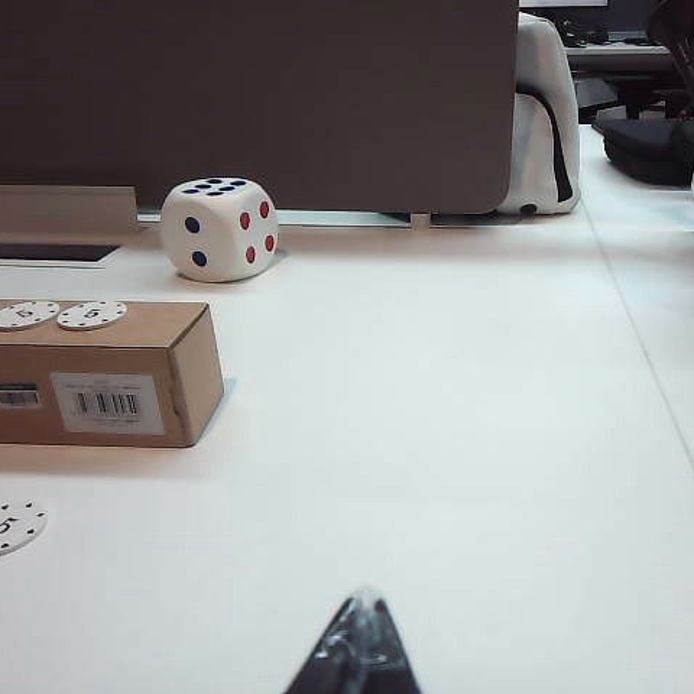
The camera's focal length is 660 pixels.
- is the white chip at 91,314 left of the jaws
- yes
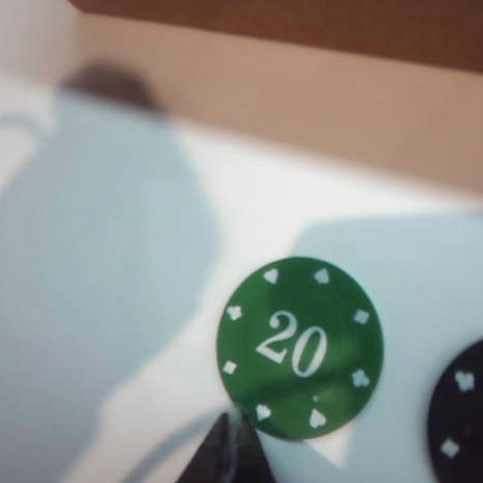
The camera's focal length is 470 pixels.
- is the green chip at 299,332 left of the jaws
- no
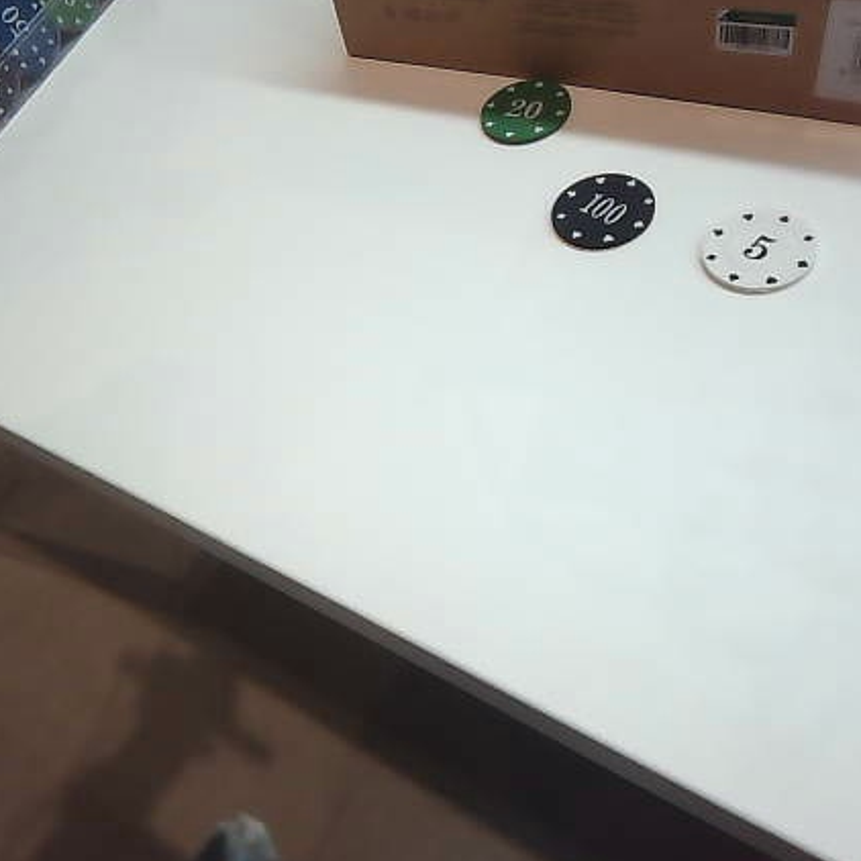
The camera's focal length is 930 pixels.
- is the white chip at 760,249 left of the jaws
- no
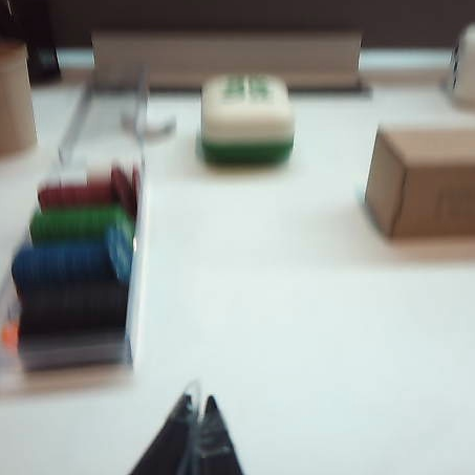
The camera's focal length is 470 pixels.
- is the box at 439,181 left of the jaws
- no
